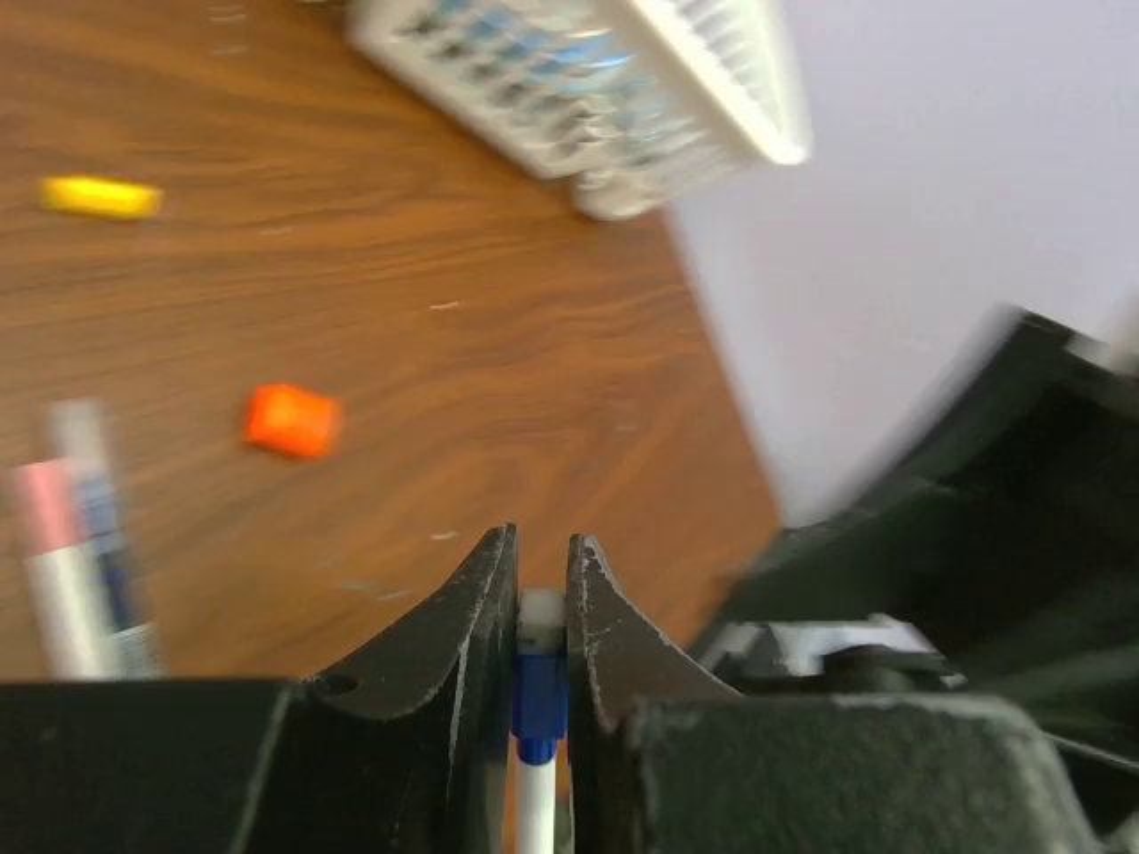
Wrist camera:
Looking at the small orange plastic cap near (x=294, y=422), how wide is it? 3.7 cm.
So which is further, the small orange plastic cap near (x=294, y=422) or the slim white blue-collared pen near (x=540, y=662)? The small orange plastic cap.
